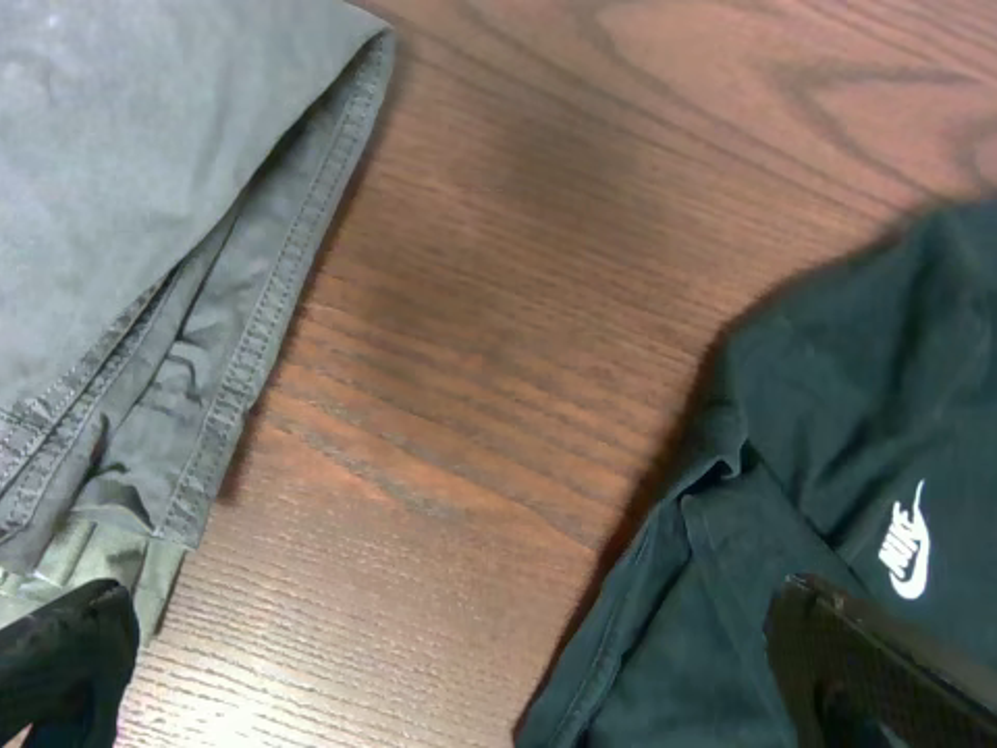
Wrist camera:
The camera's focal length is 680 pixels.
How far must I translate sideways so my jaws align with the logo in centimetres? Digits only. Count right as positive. 19.3
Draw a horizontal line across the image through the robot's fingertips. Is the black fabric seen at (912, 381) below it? no
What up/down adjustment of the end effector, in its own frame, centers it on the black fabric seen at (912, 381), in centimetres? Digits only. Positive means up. -6.1
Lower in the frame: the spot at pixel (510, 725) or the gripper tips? the spot at pixel (510, 725)
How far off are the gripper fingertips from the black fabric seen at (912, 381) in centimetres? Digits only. 28.8
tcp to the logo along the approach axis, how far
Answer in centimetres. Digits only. 15.4
